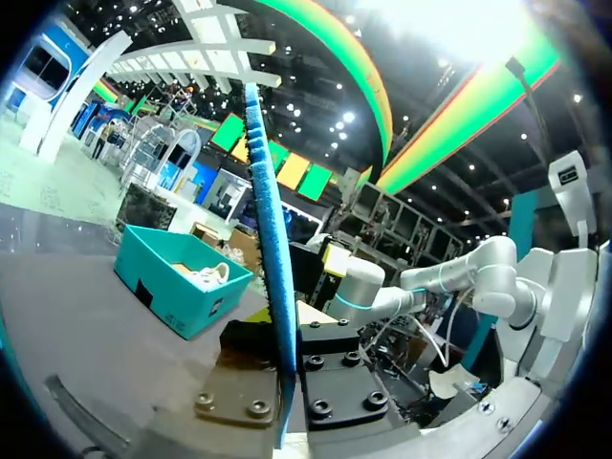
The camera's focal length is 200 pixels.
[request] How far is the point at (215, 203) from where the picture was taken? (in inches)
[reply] 256.1 inches
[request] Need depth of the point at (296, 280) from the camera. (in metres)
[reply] 0.300 metres
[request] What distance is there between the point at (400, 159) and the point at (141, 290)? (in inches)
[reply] 226.7 inches
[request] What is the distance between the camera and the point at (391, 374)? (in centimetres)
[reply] 192.8 centimetres
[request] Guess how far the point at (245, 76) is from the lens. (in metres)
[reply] 4.647 metres
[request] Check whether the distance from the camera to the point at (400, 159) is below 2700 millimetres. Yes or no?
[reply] No
